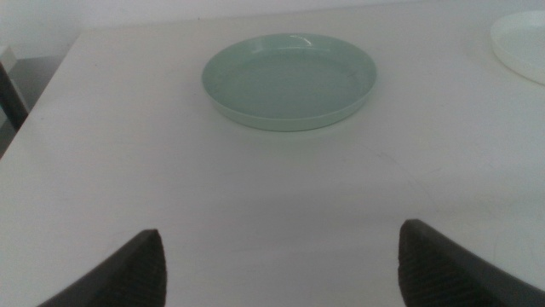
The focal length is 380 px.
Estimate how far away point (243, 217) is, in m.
0.28
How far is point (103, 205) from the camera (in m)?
0.30
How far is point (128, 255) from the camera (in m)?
0.10
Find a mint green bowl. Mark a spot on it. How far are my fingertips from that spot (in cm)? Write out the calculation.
Where the fingertips would meet: at (288, 248), depth ~ 11.9 cm
Mint green bowl: at (288, 82), depth ~ 43.1 cm
Forward = object depth - fingertip depth = 43.1 - 11.9 = 31.2 cm
Right of the fingertips ~ 0.9 cm
Down from the fingertips ~ -11.0 cm
Straight-line distance = sqrt(forward**2 + right**2 + down**2) = sqrt(31.2**2 + 0.9**2 + (-11.0)**2) = 33.1 cm
